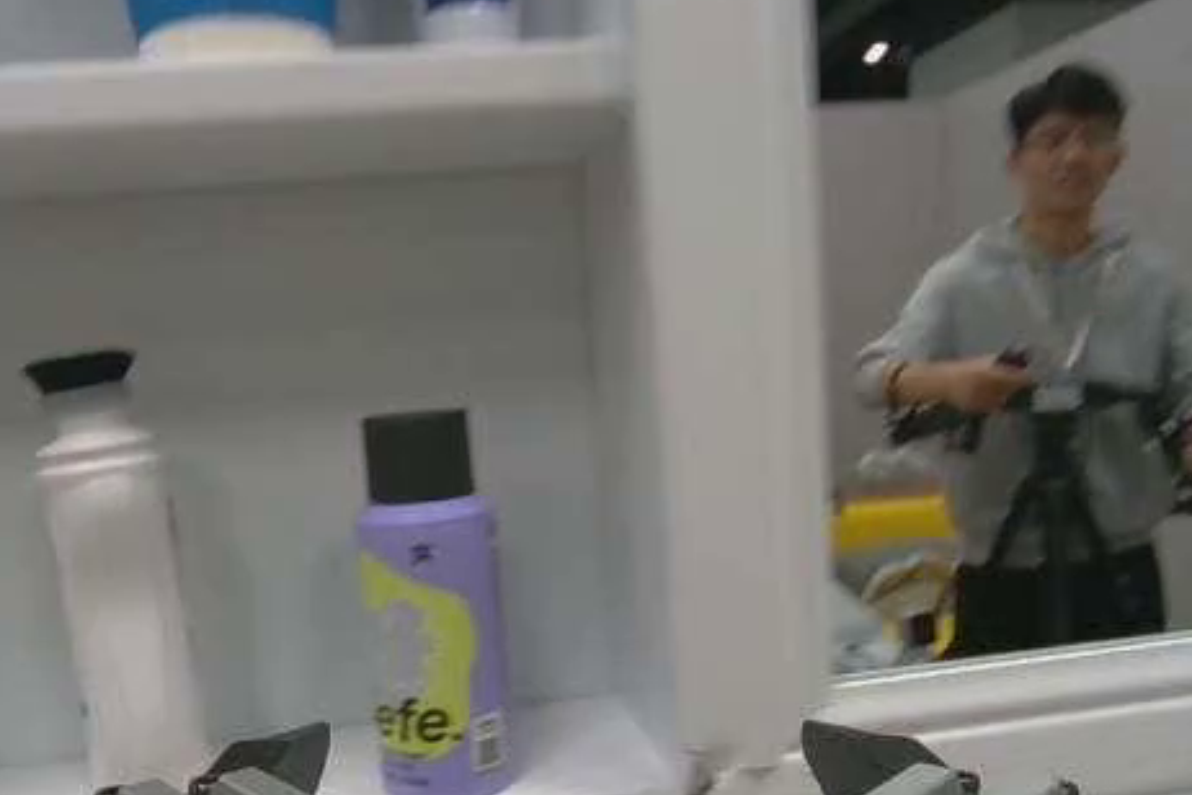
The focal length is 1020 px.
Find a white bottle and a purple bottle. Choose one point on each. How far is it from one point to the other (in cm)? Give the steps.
White bottle: at (112, 561), depth ≈ 31.0 cm
Purple bottle: at (432, 607), depth ≈ 30.7 cm
Gap in the image plane ≈ 9.9 cm
Depth gap = 31.0 − 30.7 = 0.3 cm
Total distance = √(gap in the image plane² + depth gap²) = √(9.9² + 0.3²) = 9.9 cm
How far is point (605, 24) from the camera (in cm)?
30.0
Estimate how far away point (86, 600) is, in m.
0.310
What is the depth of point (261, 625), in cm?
38.5
